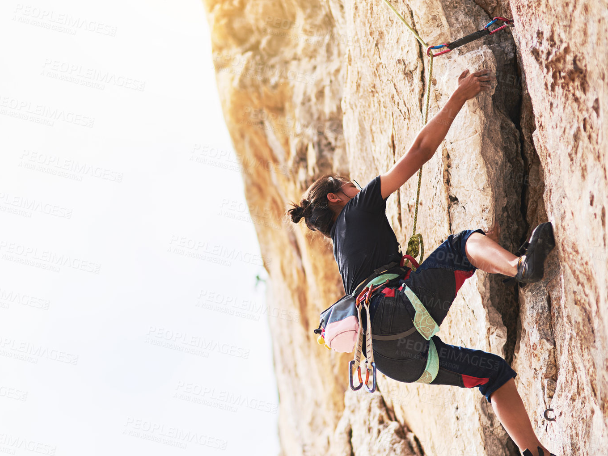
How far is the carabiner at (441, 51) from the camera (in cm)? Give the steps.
Endpoints: (427, 53), (452, 49)
True size: about 18.0 cm
Apparent size = sqrt((452 - 427)^2 + (53 - 49)^2) = 25 px
Focal length: about 1100 px
Distance = focal length * true size / apparent size = 1100 * 18.0 / 25 = 792.0 cm
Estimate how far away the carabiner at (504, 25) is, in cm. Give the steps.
Endpoints: (488, 33), (512, 20)
True size: about 17.7 cm
Apparent size = sqrt((512 - 488)^2 + (33 - 20)^2) = 27 px
Distance = focal length * true size / apparent size = 1100 * 17.7 / 27 = 721.1 cm
